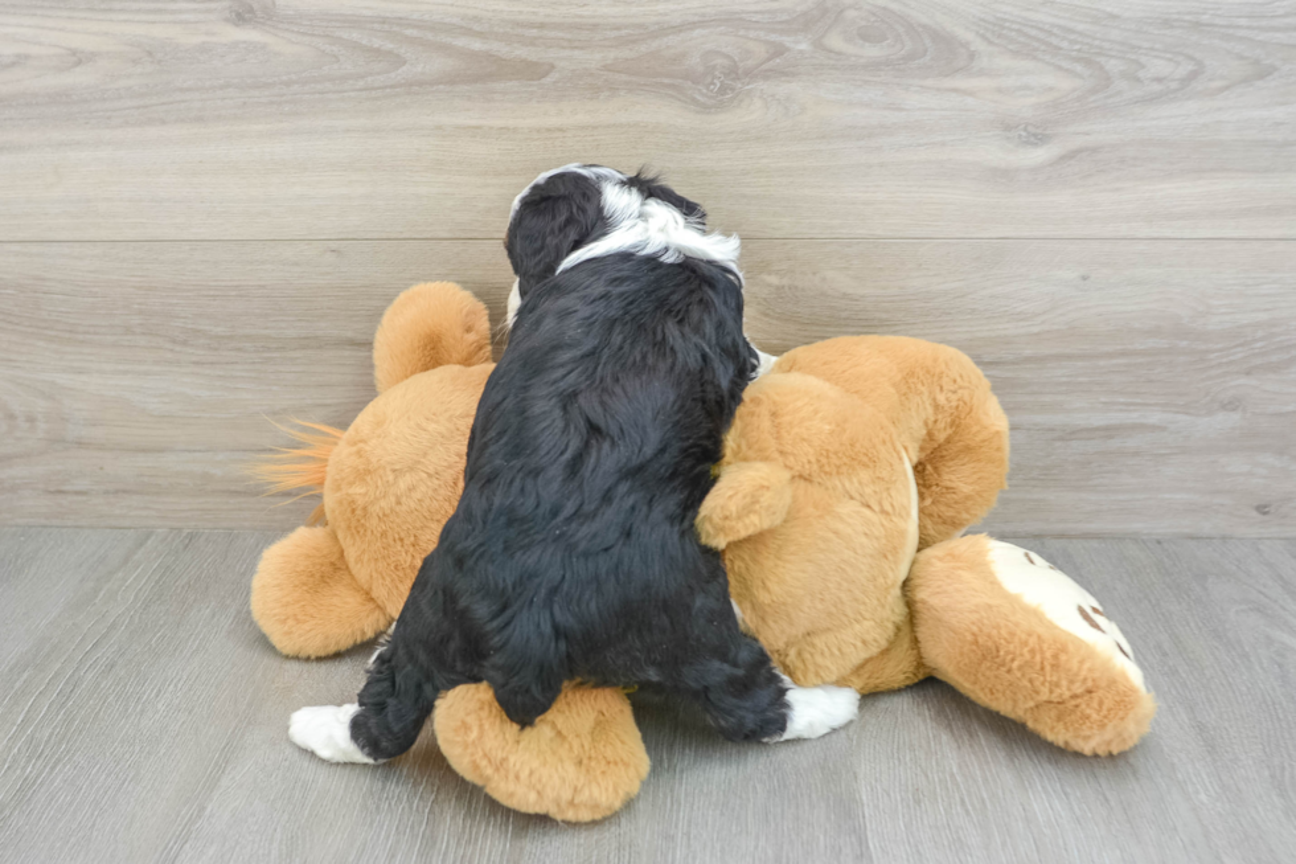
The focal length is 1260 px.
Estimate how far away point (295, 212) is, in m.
0.795
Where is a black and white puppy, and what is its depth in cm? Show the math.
Location: (591, 488)
Opposite edges: (528, 721), (655, 181)
Span in the image = sqrt((655 - 528)^2 + (721 - 181)^2) = 555 px
True span ≈ 27.0 cm
Depth = focal length * true span / span in the image = 1260 * 27.0 / 555 = 61.3 cm
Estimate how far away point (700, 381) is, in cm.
62.3
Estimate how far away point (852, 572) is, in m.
0.658
